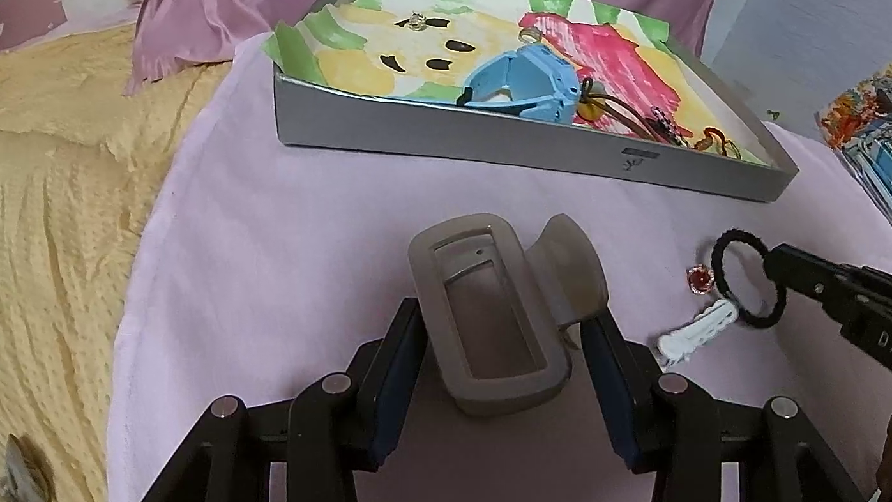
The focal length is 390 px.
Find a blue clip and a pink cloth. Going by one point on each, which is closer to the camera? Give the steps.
Blue clip: pixel (540, 82), depth ≈ 19.8 cm
Pink cloth: pixel (271, 264), depth ≈ 12.5 cm
Compare the depths: 12.5 < 19.8
Closer to the camera: pink cloth
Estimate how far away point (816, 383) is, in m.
0.15
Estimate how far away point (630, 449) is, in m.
0.07
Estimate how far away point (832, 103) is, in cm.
84.2
